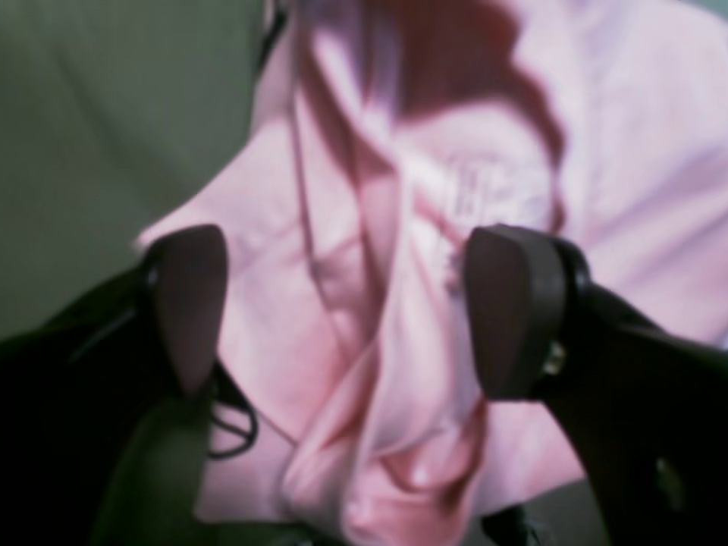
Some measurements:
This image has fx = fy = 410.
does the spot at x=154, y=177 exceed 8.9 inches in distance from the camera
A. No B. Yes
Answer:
A. No
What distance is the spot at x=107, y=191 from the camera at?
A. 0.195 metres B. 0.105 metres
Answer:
B. 0.105 metres
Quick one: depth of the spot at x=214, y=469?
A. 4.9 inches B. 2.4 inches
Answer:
A. 4.9 inches
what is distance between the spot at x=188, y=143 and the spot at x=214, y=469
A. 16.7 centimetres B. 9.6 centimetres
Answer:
B. 9.6 centimetres
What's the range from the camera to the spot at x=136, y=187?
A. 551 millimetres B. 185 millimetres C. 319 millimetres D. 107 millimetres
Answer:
D. 107 millimetres
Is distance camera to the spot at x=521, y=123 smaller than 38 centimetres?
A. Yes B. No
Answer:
A. Yes
